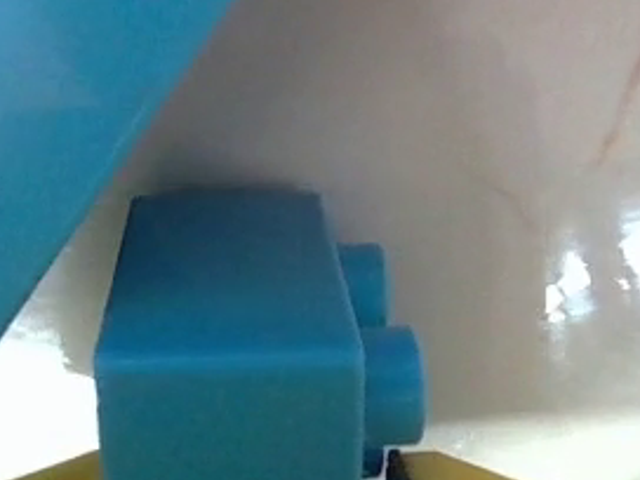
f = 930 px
How far from the camera would you say the spot at pixel (570,365) is?
Depth: 10.4 cm.
How far from the camera would you say the spot at pixel (156,436) is?
Depth: 6.6 cm.
How far from the camera would you say the spot at pixel (580,3) is?
Depth: 8.8 cm.
How far from the camera would you say the spot at pixel (95,283) is?
Depth: 10.0 cm.
How far from the camera would you say the spot at pixel (15,203) is?
Depth: 6.4 cm.
How far from the camera would you say the spot at pixel (137,83) is?
Depth: 6.0 cm.
The spot at pixel (158,441) — depth?
Close to 6.6 cm.
If you measured straight from the spot at pixel (570,365) to the spot at pixel (137,83) with a ruler, what would you get?
approx 6.3 cm
